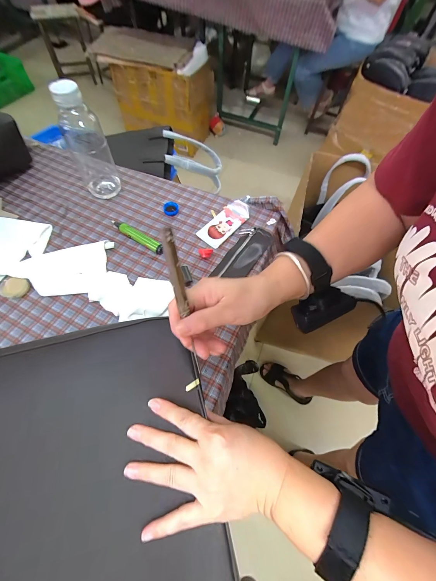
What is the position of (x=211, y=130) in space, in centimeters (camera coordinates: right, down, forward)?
(-5.0, -118.2, 183.9)

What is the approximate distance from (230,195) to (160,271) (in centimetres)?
151.4

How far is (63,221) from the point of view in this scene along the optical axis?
1.601 ft

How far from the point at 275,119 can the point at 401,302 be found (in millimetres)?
2307

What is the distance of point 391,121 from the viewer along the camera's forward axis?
1.197 metres

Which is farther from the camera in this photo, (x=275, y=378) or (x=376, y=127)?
(x=376, y=127)

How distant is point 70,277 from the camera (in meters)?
0.428

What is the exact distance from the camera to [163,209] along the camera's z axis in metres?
0.511

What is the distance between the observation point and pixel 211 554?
25.7cm

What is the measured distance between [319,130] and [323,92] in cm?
24.5

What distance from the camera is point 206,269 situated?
0.445 m

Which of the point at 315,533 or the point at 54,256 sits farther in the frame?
the point at 54,256

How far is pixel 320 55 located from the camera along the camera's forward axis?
148.0 cm

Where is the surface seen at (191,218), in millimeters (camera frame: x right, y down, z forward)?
(-54, -146, 502)

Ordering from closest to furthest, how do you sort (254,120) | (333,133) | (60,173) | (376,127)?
(60,173), (376,127), (333,133), (254,120)

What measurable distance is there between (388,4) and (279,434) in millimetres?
2280

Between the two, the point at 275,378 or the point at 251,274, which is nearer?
the point at 251,274

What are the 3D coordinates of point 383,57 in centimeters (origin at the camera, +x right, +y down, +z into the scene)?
(80.4, -113.3, 121.0)

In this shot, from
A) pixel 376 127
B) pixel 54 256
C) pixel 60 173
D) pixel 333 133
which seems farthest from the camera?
pixel 333 133

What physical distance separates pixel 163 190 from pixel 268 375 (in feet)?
2.774

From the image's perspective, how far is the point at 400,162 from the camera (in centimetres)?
24.8

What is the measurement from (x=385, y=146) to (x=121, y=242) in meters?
1.448

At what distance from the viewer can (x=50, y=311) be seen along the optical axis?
400mm
